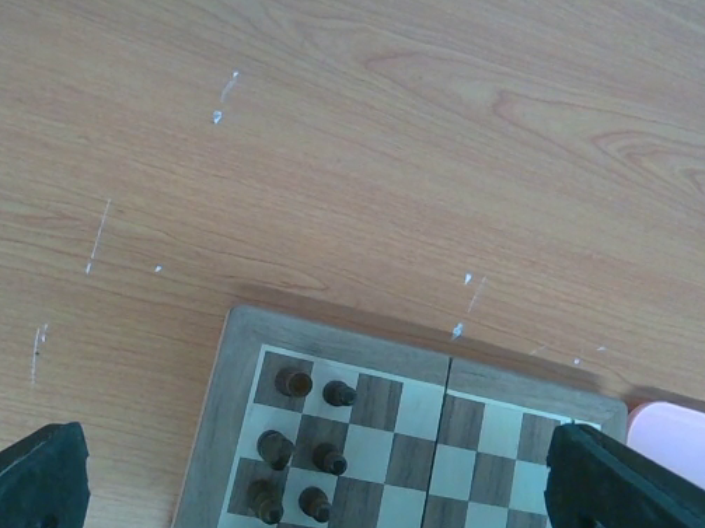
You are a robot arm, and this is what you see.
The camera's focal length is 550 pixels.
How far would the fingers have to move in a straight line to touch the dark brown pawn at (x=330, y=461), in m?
0.222 m from the fingertips.

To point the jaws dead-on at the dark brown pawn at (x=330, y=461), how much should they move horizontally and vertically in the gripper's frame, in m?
Move 0.007 m right and 0.157 m down.

